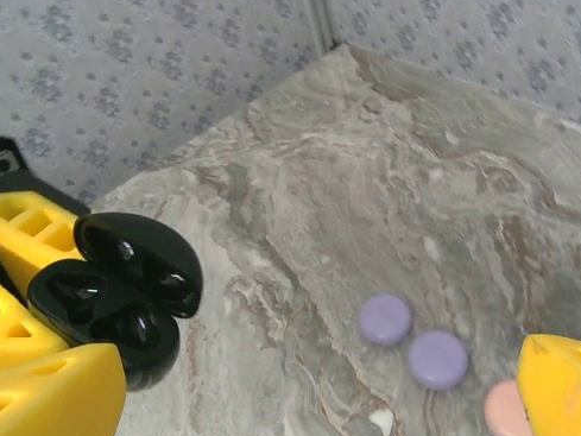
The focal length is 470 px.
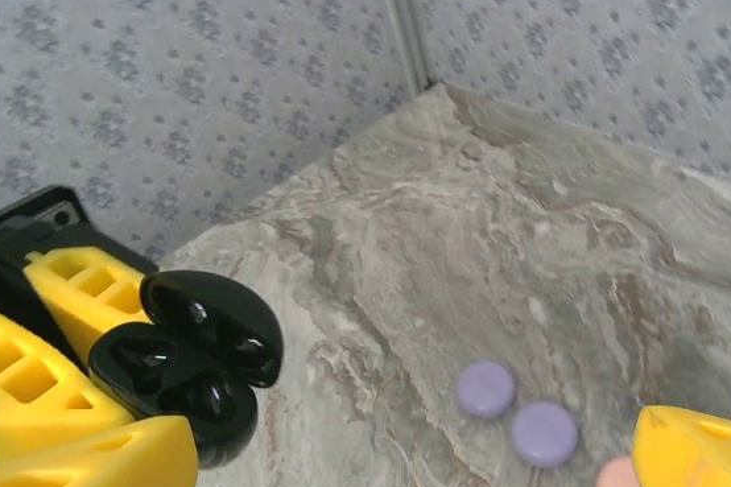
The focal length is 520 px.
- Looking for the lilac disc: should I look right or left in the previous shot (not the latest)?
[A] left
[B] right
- [B] right
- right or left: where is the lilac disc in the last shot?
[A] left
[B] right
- [B] right
